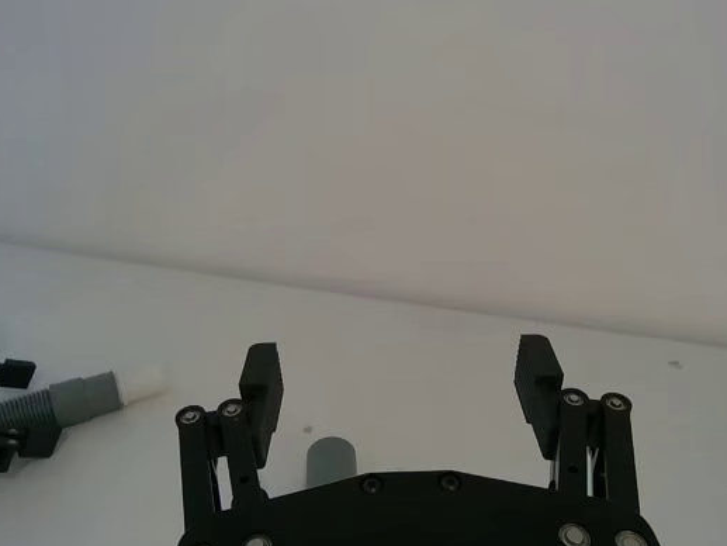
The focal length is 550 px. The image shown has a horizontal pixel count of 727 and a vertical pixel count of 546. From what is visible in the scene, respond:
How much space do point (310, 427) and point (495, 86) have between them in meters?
0.29

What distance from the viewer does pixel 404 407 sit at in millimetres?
401

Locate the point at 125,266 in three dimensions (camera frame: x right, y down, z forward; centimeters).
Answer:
(-24.2, -0.6, 56.8)

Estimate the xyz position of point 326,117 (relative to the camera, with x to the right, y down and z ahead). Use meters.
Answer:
(-0.031, -0.132, 0.476)

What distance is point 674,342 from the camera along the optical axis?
47.1 centimetres

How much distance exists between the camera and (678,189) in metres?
0.43

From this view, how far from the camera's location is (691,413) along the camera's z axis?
39.5 centimetres

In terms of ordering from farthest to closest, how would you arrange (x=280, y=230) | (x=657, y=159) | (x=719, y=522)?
(x=280, y=230)
(x=657, y=159)
(x=719, y=522)

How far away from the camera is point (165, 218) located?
573mm

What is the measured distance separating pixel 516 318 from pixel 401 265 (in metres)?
0.12

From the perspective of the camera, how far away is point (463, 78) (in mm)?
432

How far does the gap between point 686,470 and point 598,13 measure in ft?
1.04

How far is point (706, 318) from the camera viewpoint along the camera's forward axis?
477mm

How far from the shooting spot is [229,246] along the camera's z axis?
1.868 feet

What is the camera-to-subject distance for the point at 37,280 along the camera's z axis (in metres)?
0.55

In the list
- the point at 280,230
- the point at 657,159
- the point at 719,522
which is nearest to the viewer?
the point at 719,522

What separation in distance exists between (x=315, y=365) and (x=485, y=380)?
0.14 m

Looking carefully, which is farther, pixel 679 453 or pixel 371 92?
pixel 371 92

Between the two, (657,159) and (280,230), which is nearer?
(657,159)

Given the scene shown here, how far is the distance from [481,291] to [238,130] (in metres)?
0.27

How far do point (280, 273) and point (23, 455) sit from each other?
0.28 metres

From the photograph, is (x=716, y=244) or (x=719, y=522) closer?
(x=719, y=522)

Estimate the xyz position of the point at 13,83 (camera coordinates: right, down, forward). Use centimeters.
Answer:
(-33.6, -18.1, 54.1)
